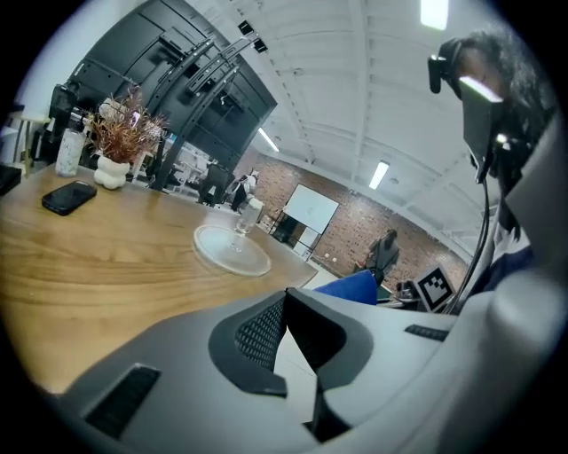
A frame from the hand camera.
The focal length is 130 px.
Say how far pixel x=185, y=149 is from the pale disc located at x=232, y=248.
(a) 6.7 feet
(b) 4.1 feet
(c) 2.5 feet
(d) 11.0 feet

(d)

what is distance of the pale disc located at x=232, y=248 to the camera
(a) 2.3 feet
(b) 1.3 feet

(b)

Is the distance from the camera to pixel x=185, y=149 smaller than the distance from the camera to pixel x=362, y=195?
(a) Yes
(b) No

(a)

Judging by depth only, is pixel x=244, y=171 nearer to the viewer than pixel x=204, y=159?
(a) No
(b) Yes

(a)

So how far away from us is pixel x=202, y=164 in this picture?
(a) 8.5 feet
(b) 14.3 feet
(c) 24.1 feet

(a)

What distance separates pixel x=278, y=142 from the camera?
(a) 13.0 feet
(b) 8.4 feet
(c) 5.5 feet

(a)

